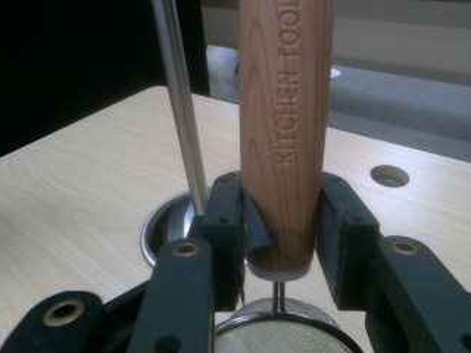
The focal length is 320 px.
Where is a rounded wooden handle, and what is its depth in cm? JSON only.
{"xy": [286, 25], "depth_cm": 7.7}
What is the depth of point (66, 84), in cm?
120.5
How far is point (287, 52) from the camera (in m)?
0.08
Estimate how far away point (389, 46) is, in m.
1.47
